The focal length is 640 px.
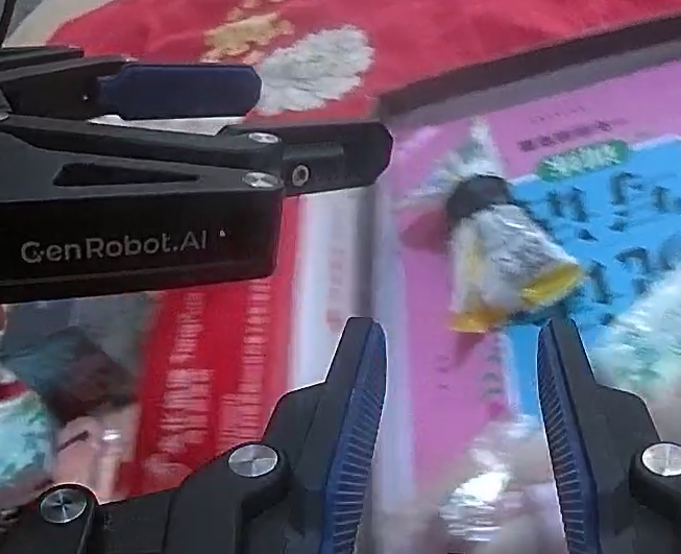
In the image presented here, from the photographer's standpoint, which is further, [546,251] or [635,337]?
[546,251]

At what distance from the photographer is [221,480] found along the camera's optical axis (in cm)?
8.1

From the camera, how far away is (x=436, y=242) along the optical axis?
0.332 m

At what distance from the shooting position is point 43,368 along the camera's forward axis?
1.182ft

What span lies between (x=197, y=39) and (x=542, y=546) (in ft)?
1.904

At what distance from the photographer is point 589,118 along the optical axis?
0.335m

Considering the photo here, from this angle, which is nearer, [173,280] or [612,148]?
[173,280]

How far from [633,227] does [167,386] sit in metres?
0.220

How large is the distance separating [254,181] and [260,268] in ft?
0.056

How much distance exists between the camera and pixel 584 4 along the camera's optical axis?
40.1 cm

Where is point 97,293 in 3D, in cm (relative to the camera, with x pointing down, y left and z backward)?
(0.4, 4.5, -11.4)

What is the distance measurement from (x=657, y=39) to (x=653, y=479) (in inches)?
13.34

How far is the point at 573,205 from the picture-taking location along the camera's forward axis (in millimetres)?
308

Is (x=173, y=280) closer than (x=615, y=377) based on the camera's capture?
Yes

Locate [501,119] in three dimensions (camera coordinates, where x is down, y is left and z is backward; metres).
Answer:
(-0.092, -0.093, -0.361)

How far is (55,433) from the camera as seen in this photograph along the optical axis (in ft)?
1.205

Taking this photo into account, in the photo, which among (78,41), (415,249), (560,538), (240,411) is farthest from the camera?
(78,41)

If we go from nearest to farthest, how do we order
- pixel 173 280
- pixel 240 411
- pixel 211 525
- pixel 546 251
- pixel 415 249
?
pixel 211 525, pixel 173 280, pixel 240 411, pixel 546 251, pixel 415 249

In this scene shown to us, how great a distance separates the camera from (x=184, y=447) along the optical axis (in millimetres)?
224

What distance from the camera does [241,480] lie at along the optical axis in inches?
3.22

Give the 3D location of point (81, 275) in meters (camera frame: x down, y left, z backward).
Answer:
(0.001, 0.047, -0.110)

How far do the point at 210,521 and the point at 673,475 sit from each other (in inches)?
2.25
